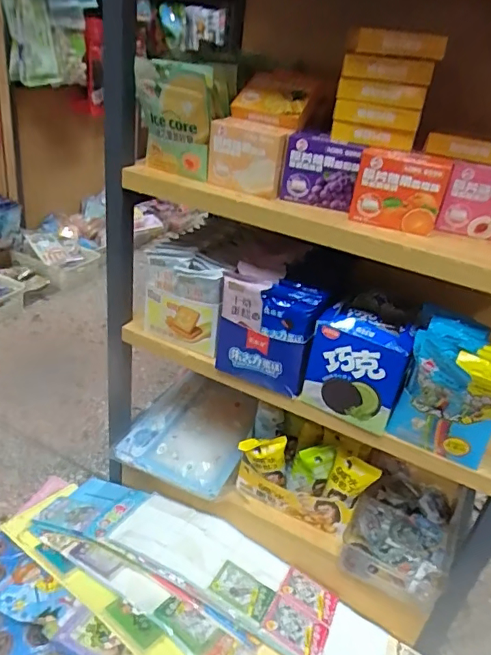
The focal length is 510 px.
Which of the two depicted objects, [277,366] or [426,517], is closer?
[277,366]

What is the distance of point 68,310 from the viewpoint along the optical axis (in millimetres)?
1599

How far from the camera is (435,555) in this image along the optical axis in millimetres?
784

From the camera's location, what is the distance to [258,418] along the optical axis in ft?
2.766

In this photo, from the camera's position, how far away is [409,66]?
21.30 inches

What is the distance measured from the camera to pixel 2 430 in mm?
1088

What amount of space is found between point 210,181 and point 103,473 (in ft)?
2.140

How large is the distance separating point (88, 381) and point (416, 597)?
0.851 meters

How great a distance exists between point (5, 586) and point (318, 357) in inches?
23.04

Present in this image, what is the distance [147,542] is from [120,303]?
0.380 metres

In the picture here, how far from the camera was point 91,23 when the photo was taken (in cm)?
150.4

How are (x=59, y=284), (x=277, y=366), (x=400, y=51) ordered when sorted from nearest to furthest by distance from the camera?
(x=400, y=51)
(x=277, y=366)
(x=59, y=284)

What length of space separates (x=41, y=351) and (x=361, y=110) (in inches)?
43.93

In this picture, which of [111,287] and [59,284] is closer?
[111,287]

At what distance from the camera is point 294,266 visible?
0.757 metres

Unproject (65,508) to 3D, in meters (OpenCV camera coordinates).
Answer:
(-0.317, 0.319, 0.903)

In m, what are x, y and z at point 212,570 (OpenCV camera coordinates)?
(-0.050, 0.369, 0.784)

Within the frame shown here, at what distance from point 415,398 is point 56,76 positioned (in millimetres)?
1528

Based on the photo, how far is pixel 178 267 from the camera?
0.722 metres

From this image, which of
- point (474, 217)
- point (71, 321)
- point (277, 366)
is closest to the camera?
point (474, 217)

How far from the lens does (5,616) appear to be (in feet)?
2.409

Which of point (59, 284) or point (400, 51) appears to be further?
point (59, 284)

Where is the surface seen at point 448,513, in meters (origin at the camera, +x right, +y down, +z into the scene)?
(0.336, 0.308, 0.860)
